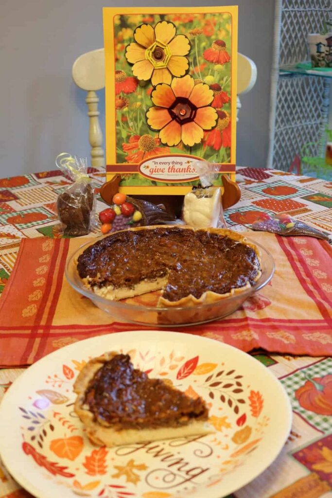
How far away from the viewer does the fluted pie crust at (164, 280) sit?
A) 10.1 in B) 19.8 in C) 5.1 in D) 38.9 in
D
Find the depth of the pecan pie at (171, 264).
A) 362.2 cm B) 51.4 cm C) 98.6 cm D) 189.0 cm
C
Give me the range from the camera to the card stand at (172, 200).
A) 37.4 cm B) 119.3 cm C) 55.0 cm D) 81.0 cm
B
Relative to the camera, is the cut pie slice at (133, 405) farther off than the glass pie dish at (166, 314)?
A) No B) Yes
A
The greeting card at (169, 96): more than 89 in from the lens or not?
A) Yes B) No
B
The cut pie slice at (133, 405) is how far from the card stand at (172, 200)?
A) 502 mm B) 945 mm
A
